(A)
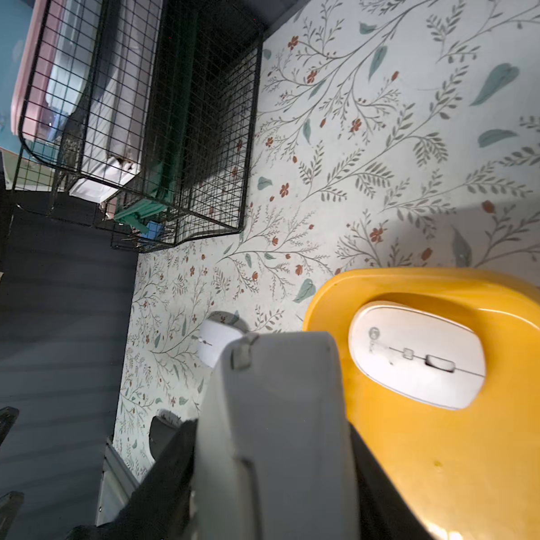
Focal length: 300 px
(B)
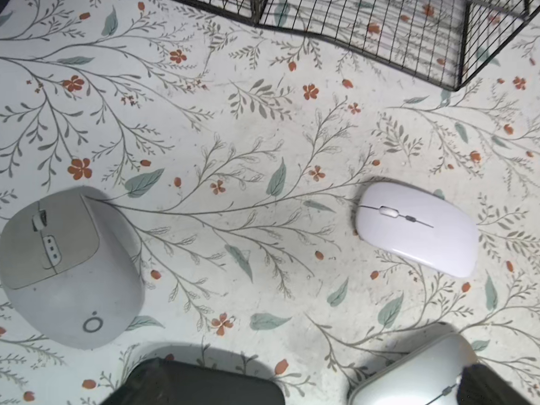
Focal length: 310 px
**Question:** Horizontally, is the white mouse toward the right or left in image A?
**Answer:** right

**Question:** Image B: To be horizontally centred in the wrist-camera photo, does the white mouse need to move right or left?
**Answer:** right

